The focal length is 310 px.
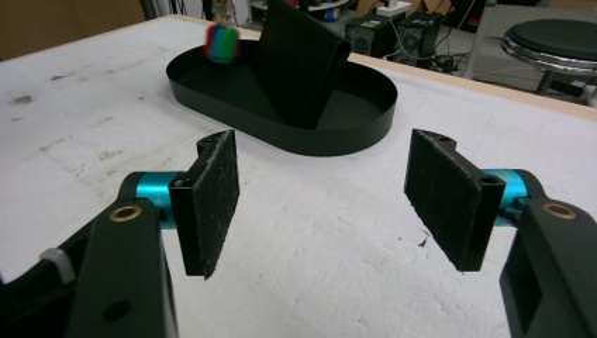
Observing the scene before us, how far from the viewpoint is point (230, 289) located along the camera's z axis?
7.43 inches

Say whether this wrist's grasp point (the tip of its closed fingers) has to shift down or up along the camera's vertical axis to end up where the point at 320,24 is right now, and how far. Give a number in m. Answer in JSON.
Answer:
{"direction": "up", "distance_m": 0.145}

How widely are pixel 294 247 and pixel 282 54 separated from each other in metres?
0.234

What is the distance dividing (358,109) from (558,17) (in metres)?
1.531

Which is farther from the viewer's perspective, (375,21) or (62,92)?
(375,21)

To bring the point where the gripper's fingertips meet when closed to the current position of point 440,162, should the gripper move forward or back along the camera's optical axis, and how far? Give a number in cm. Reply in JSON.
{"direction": "back", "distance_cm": 2.0}

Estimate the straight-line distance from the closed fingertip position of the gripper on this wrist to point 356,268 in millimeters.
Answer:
104

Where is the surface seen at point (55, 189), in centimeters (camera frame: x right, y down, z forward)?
(-21.0, 1.7, 26.3)

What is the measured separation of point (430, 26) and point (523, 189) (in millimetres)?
1777

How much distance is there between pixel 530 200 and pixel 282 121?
27.6 centimetres

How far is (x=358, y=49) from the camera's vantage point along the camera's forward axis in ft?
5.184

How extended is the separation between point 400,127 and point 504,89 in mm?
165

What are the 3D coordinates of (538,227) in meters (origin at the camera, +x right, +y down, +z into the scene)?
(0.051, 0.012, 0.065)

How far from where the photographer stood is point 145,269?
56 millimetres

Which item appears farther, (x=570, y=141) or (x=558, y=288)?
(x=570, y=141)

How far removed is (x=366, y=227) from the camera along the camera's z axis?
22.0 cm

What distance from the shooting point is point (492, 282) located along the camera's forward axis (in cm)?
18.4

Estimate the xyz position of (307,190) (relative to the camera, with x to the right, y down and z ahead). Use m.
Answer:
(0.008, 0.017, 0.251)

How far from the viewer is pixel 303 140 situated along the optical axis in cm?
27.4

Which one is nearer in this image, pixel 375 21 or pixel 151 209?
pixel 151 209

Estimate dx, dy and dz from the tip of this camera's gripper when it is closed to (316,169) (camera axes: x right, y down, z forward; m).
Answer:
(0.007, -0.008, 0.158)

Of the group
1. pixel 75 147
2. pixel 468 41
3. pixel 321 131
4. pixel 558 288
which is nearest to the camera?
pixel 558 288

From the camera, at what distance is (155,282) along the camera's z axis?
0.053 meters

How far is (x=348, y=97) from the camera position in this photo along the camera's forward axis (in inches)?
14.39

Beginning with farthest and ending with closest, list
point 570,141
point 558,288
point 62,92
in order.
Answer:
point 62,92, point 570,141, point 558,288

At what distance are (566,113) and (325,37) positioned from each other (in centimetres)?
27.2

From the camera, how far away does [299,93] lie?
1.017 feet
